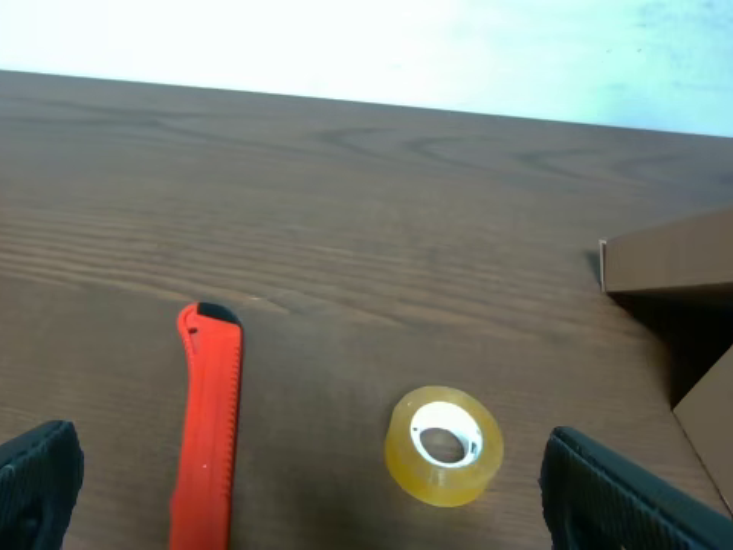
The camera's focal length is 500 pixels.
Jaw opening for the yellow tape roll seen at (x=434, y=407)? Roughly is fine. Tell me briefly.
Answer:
Just about 52 mm.
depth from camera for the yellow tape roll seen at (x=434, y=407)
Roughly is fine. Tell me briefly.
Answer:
Roughly 252 mm.
